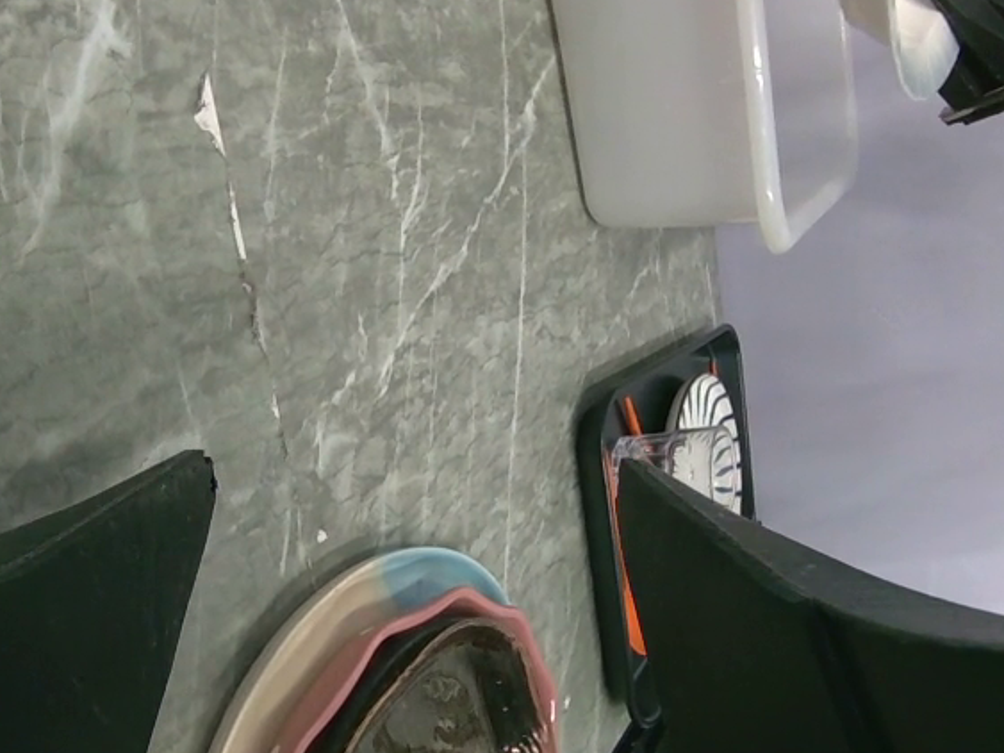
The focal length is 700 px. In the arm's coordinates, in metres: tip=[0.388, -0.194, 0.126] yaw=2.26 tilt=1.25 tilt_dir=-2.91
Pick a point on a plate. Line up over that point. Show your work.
Plate: pixel (395, 584)
Where the gripper would land: (138, 471)
Offset right in the image ≈ 0.113 m
Offset up in the image ≈ -0.045 m
Image right, in the arm's axes = (cos(yaw), sin(yaw)) = (cos(2.26), sin(2.26)) = (-0.636, 0.772)
Image up, in the arm's axes = (-sin(yaw), cos(yaw)) = (-0.772, -0.636)
Move = offset right × image right + offset up × image up = 0.113 × (-0.636, 0.772) + (-0.045) × (-0.772, -0.636) = (-0.037, 0.116) m
Goal = tip + move = (0.388, -0.194) + (-0.037, 0.116) = (0.351, -0.078) m
Length of the move = √((-0.037)² + 0.116²) = 0.122 m
Lined up already (within 0.02 m)? 0.122 ≥ 0.02, so no
